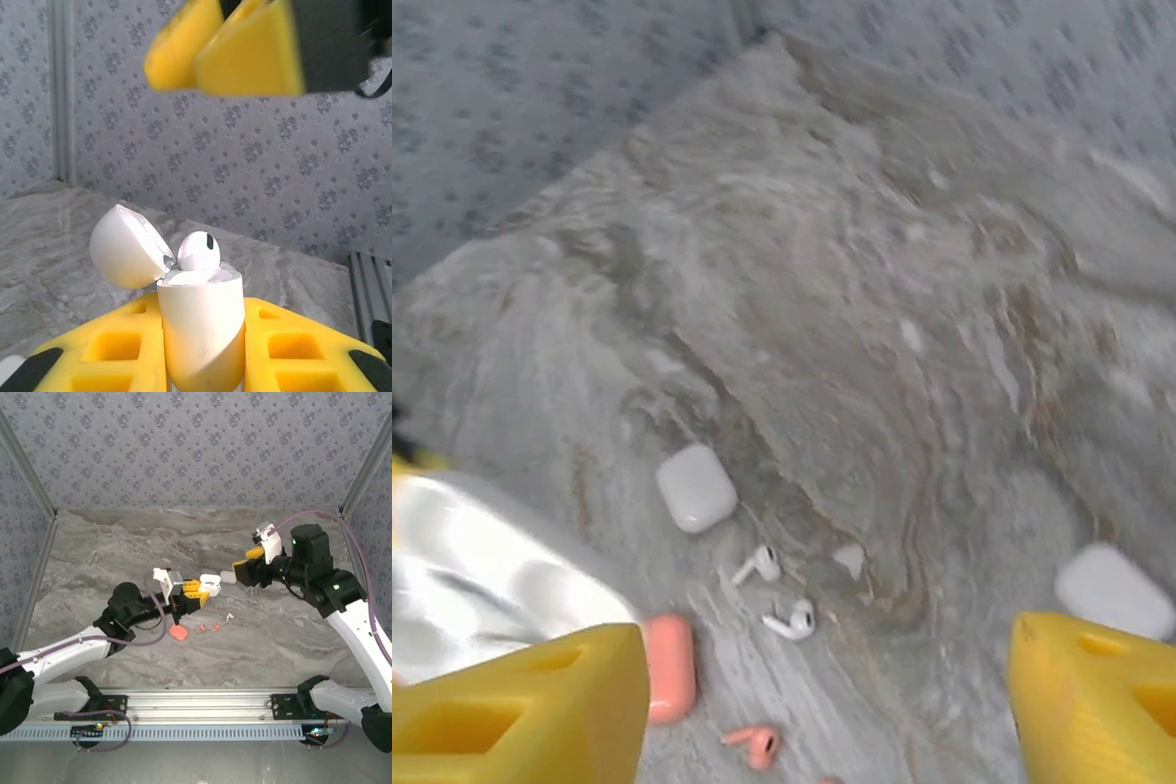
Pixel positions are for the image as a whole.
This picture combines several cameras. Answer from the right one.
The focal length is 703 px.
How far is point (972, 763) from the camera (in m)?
0.358
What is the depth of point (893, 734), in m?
0.373
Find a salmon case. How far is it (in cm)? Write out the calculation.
Location: (669, 661)
Edges: (669, 613), (674, 719)
Size in the image = √((674 − 669)² + (719 − 613)²) = 106 px
True size ≈ 5.7 cm
Depth = focal length × true size ÷ size in the image = 703 × 5.7 ÷ 106 = 37.8 cm
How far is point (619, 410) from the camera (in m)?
0.538
